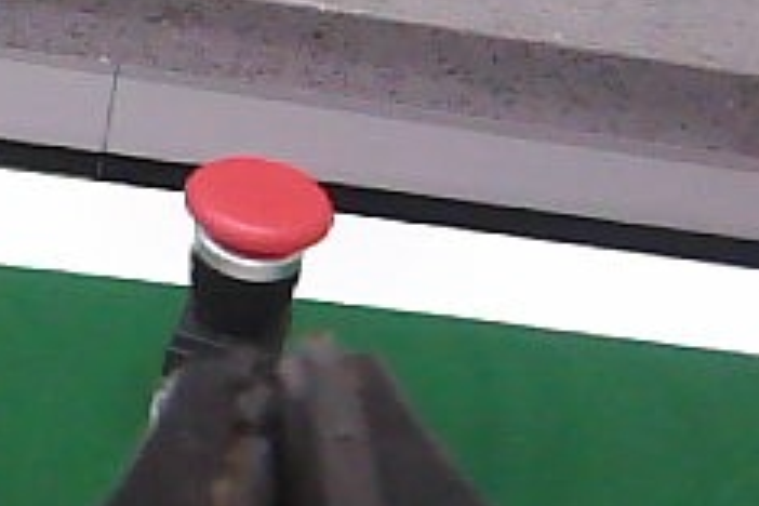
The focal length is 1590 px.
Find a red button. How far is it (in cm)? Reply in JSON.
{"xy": [261, 209], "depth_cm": 37.7}
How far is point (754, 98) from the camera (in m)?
0.64
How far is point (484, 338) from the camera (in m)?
0.49
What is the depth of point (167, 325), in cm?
46.7
